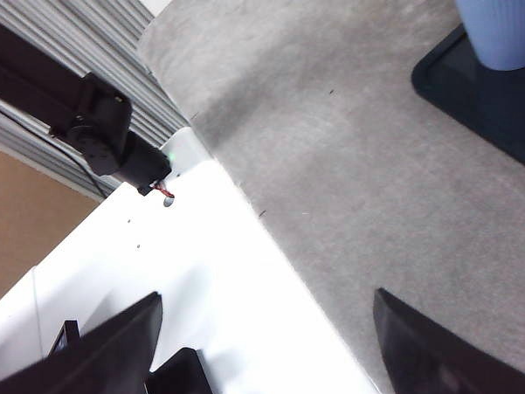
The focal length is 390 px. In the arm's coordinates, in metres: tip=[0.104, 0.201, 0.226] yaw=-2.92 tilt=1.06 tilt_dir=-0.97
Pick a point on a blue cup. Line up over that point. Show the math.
Blue cup: at (501, 26)
Spot straight below the gripper: (430, 391)
Error right in the picture: about 0.114 m
Error up in the picture: about 0.230 m
Picture right, in the arm's axes = (cos(yaw), sin(yaw)) = (cos(-2.92), sin(-2.92)) = (-0.976, -0.220)
Picture up, in the arm's axes = (-sin(yaw), cos(yaw)) = (0.220, -0.976)
Move = error right * picture right + error up * picture up = 0.114 * (-0.976, -0.220) + 0.230 * (0.220, -0.976) = (-0.061, -0.250) m
Goal = tip + move = (0.104, 0.201) + (-0.061, -0.250) = (0.043, -0.049) m
Distance to move = sqrt((-0.061)^2 + (-0.250)^2) = 0.257 m
Lined up before moving (within 0.02 m)? 0.257 >= 0.02, so no
